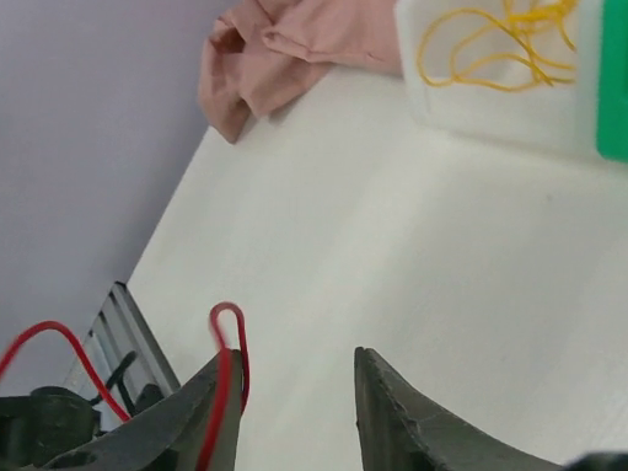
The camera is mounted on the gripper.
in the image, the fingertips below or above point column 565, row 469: above
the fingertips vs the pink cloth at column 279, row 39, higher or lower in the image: lower
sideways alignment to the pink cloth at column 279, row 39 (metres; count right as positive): -0.017
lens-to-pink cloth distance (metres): 0.462
